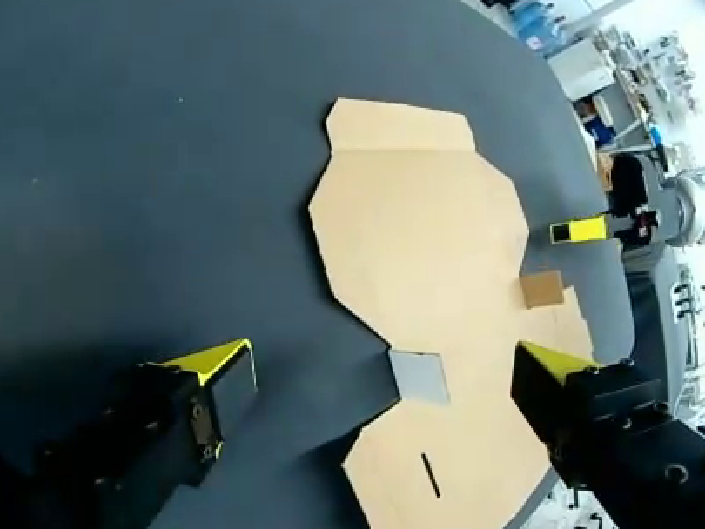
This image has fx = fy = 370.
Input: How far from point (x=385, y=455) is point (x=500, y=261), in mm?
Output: 211 mm
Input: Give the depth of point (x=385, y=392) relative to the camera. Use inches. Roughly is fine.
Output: 9 in
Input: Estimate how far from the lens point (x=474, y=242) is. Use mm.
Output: 316 mm
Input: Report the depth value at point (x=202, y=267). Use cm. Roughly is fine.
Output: 18 cm
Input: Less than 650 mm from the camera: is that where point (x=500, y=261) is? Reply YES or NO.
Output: YES
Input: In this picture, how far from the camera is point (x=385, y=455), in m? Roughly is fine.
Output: 0.22 m
